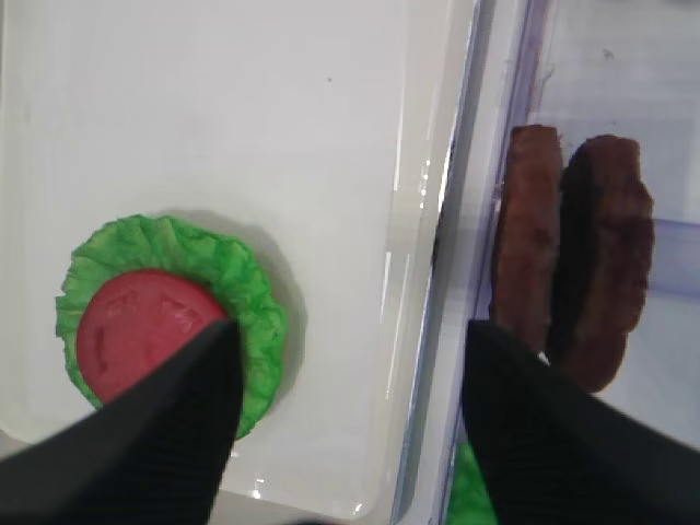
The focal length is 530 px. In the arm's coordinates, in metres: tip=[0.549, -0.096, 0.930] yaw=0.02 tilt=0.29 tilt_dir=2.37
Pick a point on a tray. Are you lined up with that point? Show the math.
Tray: pixel (210, 114)
Where the gripper would land: (410, 248)
Error right in the image ≈ -0.102 m
Error up in the image ≈ 0.063 m
Image right, in the arm's axes = (cos(yaw), sin(yaw)) = (cos(0.02), sin(0.02)) = (1.000, 0.020)
Image up, in the arm's axes = (-sin(yaw), cos(yaw)) = (-0.020, 1.000)
Move = error right × image right + error up × image up = -0.102 × (1.000, 0.020) + 0.063 × (-0.020, 1.000) = (-0.103, 0.061) m
Target = tip + move = (0.549, -0.096) + (-0.103, 0.061) = (0.446, -0.035) m
Length of the move = √((-0.103)² + 0.061²) = 0.120 m
Lined up (within 0.02 m)? 0.120 ≥ 0.02, so no
